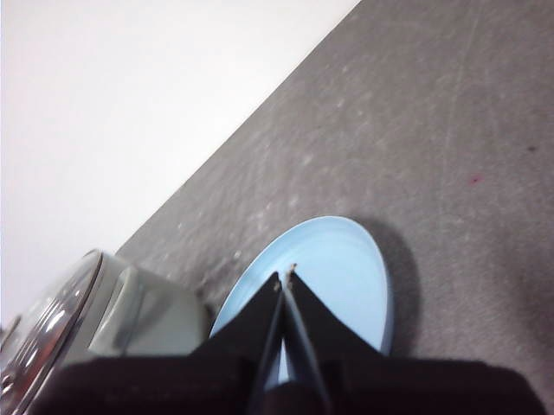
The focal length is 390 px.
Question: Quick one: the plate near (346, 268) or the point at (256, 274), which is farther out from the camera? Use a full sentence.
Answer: Of the point at (256, 274) and the plate near (346, 268), the more distant from the viewpoint is the point at (256, 274).

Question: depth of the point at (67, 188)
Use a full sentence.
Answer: Relative to the camera, the point at (67, 188) sits at a depth of 957 millimeters.

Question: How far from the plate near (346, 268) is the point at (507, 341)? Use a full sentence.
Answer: Going straight from the point at (507, 341) to the plate near (346, 268) covers 128 millimeters.

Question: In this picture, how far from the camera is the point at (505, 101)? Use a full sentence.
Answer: The camera sees the point at (505, 101) at a depth of 280 millimeters.

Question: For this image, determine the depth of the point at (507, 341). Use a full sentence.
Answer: Looking through the camera, the point at (507, 341) is about 192 millimeters away.

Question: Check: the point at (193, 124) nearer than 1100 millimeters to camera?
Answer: Yes

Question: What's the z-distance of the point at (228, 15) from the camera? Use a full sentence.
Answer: The estimated depth of the point at (228, 15) from the camera is 697 millimeters.

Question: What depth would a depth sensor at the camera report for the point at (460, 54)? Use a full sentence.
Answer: The point at (460, 54) sits 354 millimeters from the camera.

